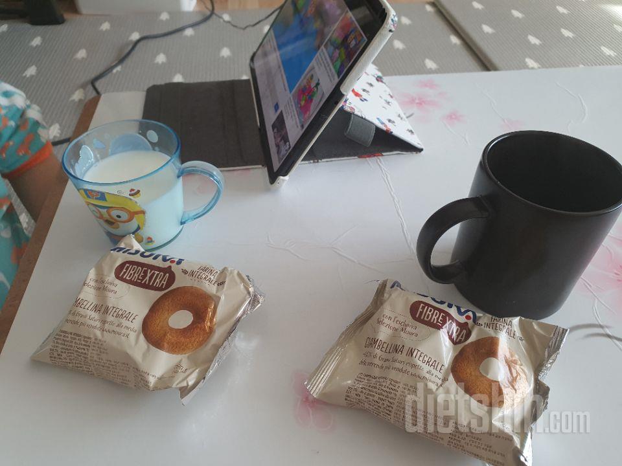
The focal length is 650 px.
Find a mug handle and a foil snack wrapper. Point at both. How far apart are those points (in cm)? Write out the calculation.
Mug handle: pixel (440, 229), depth ≈ 36.7 cm
Foil snack wrapper: pixel (148, 321), depth ≈ 37.2 cm
Offset in the image plane ≈ 17.3 cm
Depth offset = 37.2 - 36.7 = 0.5 cm
Straight-line distance = √(offset in the image plane² + depth offset²) = √(17.3² + 0.5²) = 17.3 cm
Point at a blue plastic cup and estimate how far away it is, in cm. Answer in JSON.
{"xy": [137, 193], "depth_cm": 41.3}
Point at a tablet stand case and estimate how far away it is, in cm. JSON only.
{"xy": [238, 127], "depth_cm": 56.9}
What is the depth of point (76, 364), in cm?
37.1
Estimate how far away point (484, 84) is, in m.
0.617
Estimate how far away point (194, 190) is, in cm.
50.4
